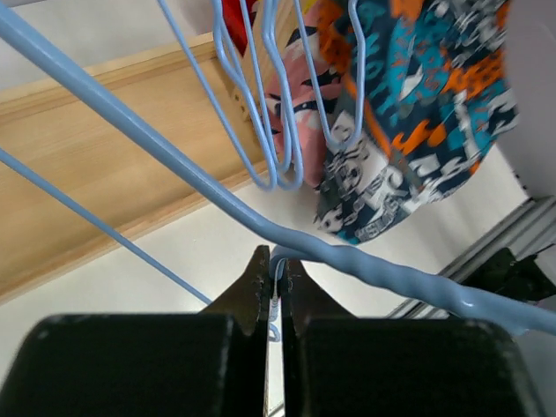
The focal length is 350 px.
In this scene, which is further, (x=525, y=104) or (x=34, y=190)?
(x=525, y=104)

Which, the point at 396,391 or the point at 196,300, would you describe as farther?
the point at 196,300

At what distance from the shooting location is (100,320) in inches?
1.32

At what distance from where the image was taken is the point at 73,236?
45.0 centimetres

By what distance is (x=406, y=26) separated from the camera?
14.02 inches

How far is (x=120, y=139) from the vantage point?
498 millimetres

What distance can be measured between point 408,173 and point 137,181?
37.2 centimetres

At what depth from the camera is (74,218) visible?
17.95 inches

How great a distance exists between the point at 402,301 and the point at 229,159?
14.80 inches

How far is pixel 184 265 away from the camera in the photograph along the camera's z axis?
489mm

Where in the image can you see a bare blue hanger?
(173, 166)

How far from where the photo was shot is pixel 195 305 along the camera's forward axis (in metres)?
0.48

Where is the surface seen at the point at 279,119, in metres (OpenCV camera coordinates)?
(0.002, -0.129, 0.495)

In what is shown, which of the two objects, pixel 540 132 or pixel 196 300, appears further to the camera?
pixel 540 132

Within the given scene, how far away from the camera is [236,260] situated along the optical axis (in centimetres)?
51.3

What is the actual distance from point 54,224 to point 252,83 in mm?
329

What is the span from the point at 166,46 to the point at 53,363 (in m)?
0.56

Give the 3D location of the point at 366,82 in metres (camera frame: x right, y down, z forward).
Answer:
(0.099, -0.141, 0.380)
